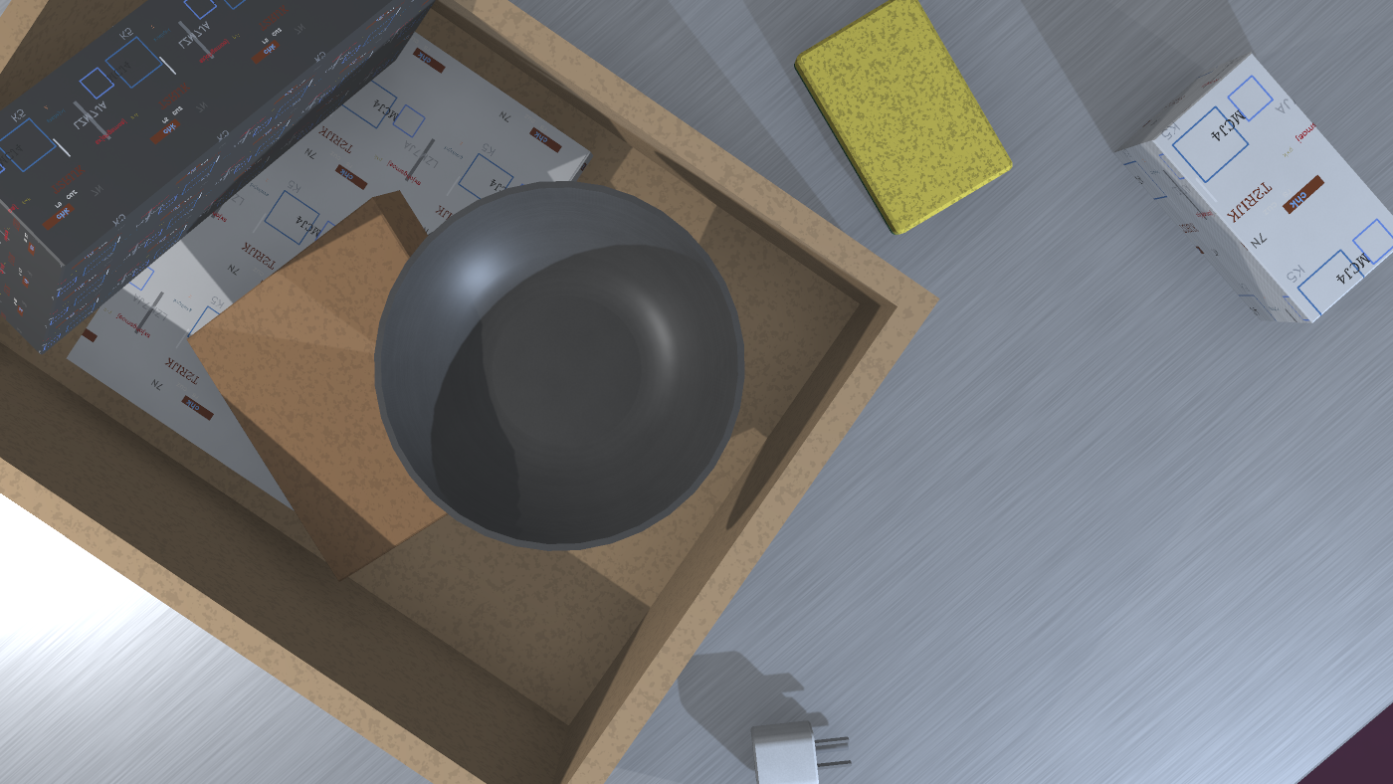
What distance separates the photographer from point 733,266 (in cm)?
91.1

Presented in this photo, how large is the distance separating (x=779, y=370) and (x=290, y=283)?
25.7cm

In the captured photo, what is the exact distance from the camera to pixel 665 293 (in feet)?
2.60

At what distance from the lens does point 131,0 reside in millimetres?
817

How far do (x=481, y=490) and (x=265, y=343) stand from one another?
0.15 m

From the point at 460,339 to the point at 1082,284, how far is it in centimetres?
33.7

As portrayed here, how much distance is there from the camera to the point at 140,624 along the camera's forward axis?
3.030 ft

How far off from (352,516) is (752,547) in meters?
0.22

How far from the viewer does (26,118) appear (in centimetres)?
64.0

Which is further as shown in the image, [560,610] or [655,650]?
[560,610]

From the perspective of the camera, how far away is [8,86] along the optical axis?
2.471 feet

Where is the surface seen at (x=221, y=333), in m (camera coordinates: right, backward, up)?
(-0.235, -0.853, 0.029)

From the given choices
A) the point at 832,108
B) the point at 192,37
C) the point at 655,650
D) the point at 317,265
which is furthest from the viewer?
the point at 832,108

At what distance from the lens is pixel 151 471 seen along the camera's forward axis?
871mm

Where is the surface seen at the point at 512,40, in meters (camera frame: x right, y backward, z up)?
(-0.079, -0.738, 0.151)

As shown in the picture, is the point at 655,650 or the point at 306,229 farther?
the point at 306,229

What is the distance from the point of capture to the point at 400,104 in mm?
879
